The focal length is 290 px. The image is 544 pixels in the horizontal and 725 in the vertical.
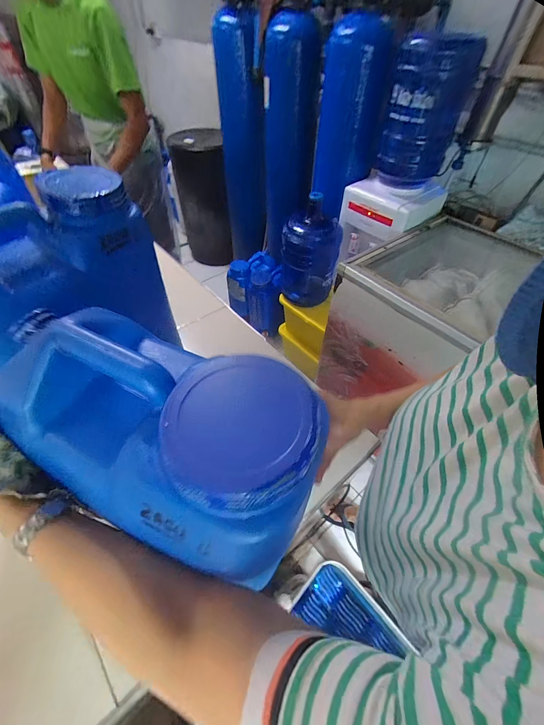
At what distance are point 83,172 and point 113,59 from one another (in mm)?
1111

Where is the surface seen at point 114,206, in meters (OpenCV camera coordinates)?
(-0.249, -0.247, 0.464)

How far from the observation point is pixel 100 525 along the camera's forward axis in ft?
0.920

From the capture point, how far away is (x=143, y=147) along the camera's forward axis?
150.2cm

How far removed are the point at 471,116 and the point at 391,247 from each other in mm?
651

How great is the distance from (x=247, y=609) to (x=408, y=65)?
1529mm

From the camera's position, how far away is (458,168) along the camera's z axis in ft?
4.501

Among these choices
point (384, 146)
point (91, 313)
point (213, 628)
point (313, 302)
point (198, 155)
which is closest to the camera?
point (213, 628)

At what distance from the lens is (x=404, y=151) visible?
1216 millimetres

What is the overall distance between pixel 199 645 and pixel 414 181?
167.8 cm

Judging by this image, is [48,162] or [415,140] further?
[48,162]

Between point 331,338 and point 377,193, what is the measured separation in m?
0.690

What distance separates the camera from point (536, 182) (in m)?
1.181

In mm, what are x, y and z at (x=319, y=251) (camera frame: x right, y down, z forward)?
(213, -502, 1326)

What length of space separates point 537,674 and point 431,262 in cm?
140.3

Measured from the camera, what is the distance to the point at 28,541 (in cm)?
25.0

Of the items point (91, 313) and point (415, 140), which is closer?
point (91, 313)

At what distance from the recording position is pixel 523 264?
1.248 m

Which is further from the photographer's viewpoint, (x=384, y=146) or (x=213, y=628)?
(x=384, y=146)

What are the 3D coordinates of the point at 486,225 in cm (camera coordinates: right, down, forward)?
(100.5, -64.3, 137.6)

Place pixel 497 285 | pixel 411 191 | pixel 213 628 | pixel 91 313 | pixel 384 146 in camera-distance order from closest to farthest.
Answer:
pixel 213 628
pixel 91 313
pixel 497 285
pixel 384 146
pixel 411 191

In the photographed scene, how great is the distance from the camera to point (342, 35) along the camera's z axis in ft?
3.840

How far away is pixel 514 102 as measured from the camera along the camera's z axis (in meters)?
1.173
